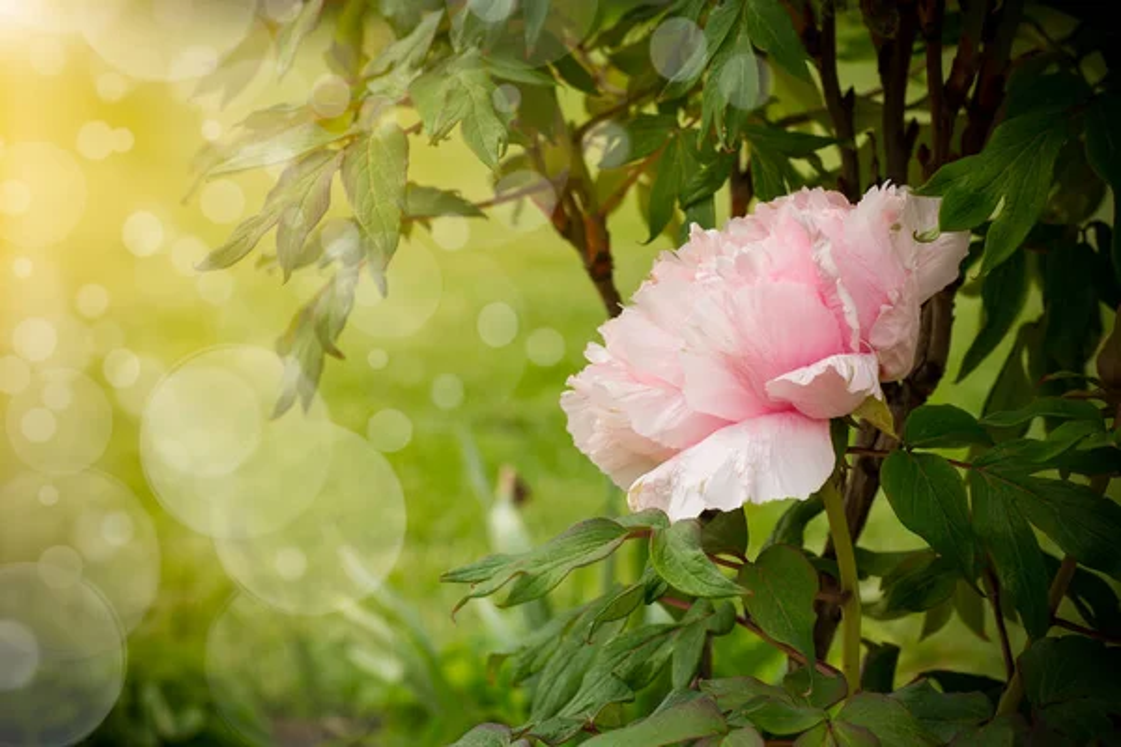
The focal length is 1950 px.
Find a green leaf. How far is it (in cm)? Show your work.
Pixel: (540, 563)
Edge pixels: (456, 606), (626, 531)
Size in pixels = sqrt((626 - 456)^2 + (606 - 531)^2) = 186 px
True size ≈ 7.1 cm
Distance from the camera = focal length * true size / size in pixels = 1950 * 7.1 / 186 = 74.4 cm
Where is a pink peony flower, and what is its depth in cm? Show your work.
Pixel: (759, 348)
Edge pixels: (606, 471), (935, 210)
Size in pixels = sqrt((935 - 606)^2 + (471 - 210)^2) = 420 px
True size ≈ 16.1 cm
Distance from the camera = focal length * true size / size in pixels = 1950 * 16.1 / 420 = 74.8 cm
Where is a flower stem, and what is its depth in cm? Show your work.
Pixel: (845, 585)
Edge pixels: (832, 480), (856, 691)
Size in pixels = sqrt((856 - 832)^2 + (691 - 480)^2) = 212 px
True size ≈ 8.7 cm
Distance from the camera = focal length * true size / size in pixels = 1950 * 8.7 / 212 = 80.0 cm
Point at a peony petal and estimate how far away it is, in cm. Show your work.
Pixel: (740, 467)
Edge pixels: (628, 499), (832, 443)
Size in pixels = sqrt((832 - 628)^2 + (499 - 443)^2) = 212 px
True size ≈ 7.9 cm
Distance from the camera = focal length * true size / size in pixels = 1950 * 7.9 / 212 = 72.7 cm
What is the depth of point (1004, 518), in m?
0.785
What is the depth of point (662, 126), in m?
0.921
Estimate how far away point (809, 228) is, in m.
0.753
